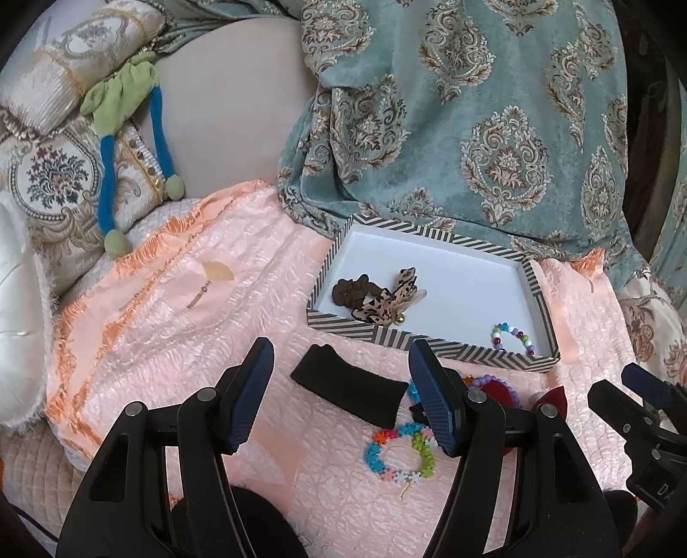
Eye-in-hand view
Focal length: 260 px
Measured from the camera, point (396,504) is 16.3 centimeters away.
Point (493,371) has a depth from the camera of 26.8 centimeters.
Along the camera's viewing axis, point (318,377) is 23.9 centimeters out.
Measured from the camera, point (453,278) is 38.7 centimeters away.
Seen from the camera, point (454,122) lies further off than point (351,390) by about 19.2 centimeters.
